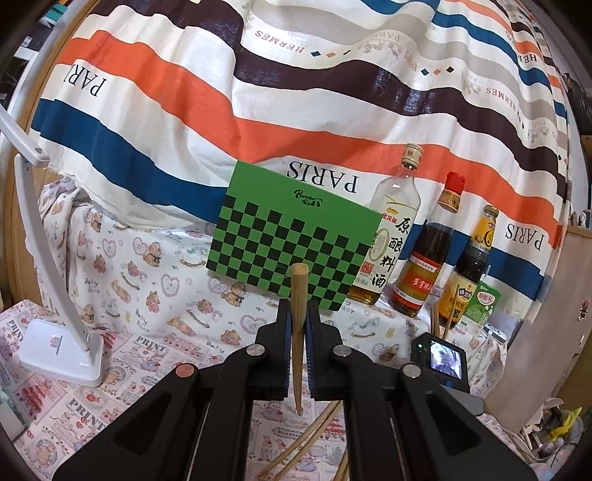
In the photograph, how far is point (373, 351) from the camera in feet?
1.05

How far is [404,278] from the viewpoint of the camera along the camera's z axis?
349 mm

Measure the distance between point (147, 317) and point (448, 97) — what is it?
2.061ft

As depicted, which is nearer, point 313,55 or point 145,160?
point 145,160

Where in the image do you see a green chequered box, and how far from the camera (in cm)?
(292,237), 24.9 cm

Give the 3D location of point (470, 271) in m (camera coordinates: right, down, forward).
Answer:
(0.316, 0.043, 0.318)

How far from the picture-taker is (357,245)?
0.831 ft

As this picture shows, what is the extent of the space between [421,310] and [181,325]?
0.43 metres

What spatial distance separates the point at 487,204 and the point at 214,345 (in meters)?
0.54

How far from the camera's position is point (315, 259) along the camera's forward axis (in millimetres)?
257

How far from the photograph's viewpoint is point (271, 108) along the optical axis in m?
0.27

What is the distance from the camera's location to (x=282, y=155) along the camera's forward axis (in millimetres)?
330

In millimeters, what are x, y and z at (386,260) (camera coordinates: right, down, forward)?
(134, 20, 315)

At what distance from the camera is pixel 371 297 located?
331 mm

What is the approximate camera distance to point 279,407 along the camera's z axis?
0.828ft

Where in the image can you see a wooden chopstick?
[298, 292]

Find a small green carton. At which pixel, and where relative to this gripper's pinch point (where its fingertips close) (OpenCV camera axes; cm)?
(481, 307), offset (39.2, 9.2, 21.3)

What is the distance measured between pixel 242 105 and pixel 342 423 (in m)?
0.48

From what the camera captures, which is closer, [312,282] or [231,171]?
[312,282]
